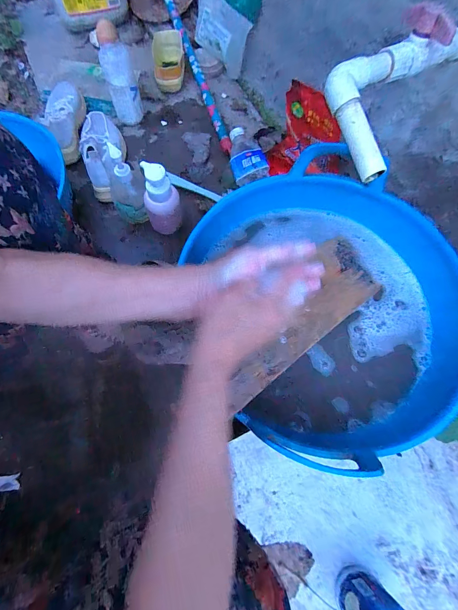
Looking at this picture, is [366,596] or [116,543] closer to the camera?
[116,543]

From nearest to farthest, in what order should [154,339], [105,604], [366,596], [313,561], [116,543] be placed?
[105,604]
[116,543]
[154,339]
[366,596]
[313,561]

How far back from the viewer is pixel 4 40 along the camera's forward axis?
86.3cm

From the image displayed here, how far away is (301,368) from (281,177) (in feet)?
0.966

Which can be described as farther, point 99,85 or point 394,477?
point 99,85

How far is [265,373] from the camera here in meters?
0.361

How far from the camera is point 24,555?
9.49 inches

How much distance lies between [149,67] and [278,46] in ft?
1.167

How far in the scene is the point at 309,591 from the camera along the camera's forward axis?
460 mm

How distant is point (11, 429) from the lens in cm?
31.5

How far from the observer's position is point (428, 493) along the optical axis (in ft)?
1.701

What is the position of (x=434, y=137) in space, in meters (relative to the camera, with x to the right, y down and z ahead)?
(0.286, -0.236, 0.430)

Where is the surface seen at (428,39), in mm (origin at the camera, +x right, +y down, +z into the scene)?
(212, -285, 326)

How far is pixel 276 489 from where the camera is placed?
0.498 meters

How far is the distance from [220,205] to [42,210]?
243mm

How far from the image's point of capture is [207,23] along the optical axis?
0.747 m

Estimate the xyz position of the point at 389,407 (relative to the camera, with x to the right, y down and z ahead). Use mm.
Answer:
(218, 140, 422)

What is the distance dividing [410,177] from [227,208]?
29.2 centimetres

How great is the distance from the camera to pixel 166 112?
0.754 metres

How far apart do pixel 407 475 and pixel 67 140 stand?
0.934 meters

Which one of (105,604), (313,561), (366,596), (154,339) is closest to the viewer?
(105,604)

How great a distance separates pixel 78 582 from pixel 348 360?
388mm

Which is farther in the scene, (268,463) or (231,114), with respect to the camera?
(231,114)
